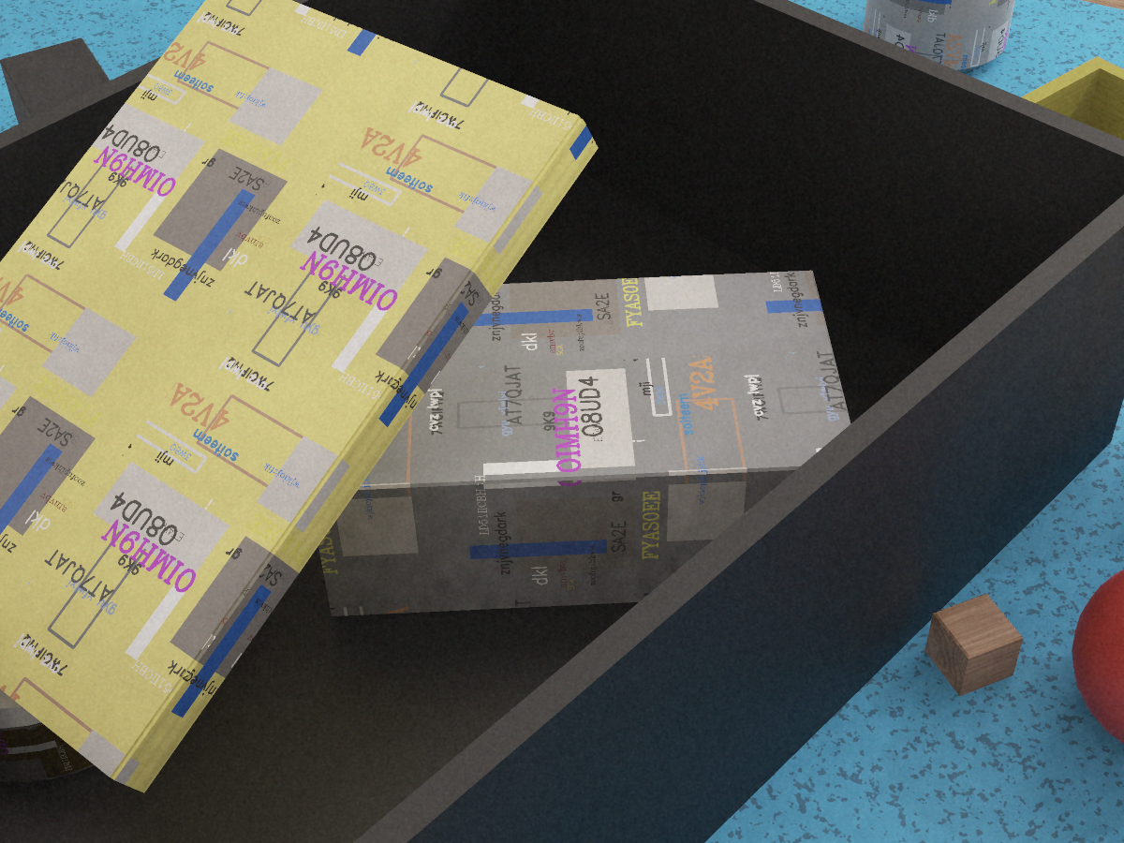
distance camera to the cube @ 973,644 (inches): 19.6
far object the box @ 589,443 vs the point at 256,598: box @ 589,443
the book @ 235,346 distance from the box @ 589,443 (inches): 4.5
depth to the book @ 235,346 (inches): 18.2
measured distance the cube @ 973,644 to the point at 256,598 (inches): 8.7
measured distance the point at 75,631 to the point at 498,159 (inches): 6.9
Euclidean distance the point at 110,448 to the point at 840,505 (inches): 8.1
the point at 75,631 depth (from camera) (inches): 17.3
